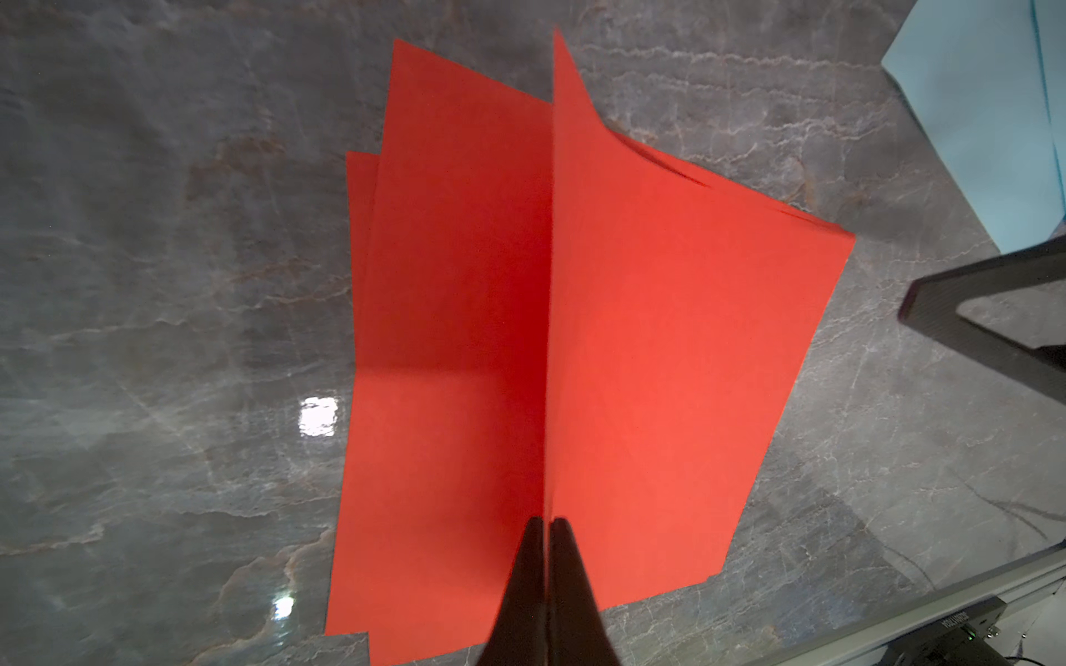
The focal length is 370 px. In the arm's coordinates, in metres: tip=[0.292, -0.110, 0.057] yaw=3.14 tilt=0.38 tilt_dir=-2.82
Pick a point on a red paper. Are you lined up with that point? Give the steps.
Red paper: pixel (505, 200)
Where the gripper would land: (496, 431)
Gap right in the picture ≈ 0.006 m
Gap up in the picture ≈ 0.076 m
Picture right, in the arm's axes = (cos(yaw), sin(yaw)) = (cos(3.14), sin(3.14)) = (-1.000, 0.002)
Picture up, in the arm's axes = (-sin(yaw), cos(yaw)) = (-0.002, -1.000)
Move = gap right * picture right + gap up * picture up = 0.006 * (-1.000, 0.002) + 0.076 * (-0.002, -1.000) = (-0.006, -0.076) m
New position = tip + move = (0.292, -0.110) + (-0.006, -0.076) = (0.286, -0.186) m
Distance to move = sqrt((-0.006)^2 + (-0.076)^2) = 0.076 m
Lined up (within 0.02 m)? 0.076 >= 0.02, so no
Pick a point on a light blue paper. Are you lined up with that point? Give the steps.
Light blue paper: pixel (960, 61)
Where the gripper would land: (496, 431)
Gap right in the picture ≈ 0.200 m
Gap up in the picture ≈ 0.124 m
Picture right, in the arm's axes = (cos(yaw), sin(yaw)) = (cos(3.14), sin(3.14)) = (-1.000, 0.002)
Picture up, in the arm's axes = (-sin(yaw), cos(yaw)) = (-0.002, -1.000)
Move = gap right * picture right + gap up * picture up = 0.200 * (-1.000, 0.002) + 0.124 * (-0.002, -1.000) = (-0.200, -0.124) m
New position = tip + move = (0.292, -0.110) + (-0.200, -0.124) = (0.092, -0.234) m
Distance to move = sqrt((-0.200)^2 + (-0.124)^2) = 0.235 m
Lined up (within 0.02 m)? 0.235 >= 0.02, so no
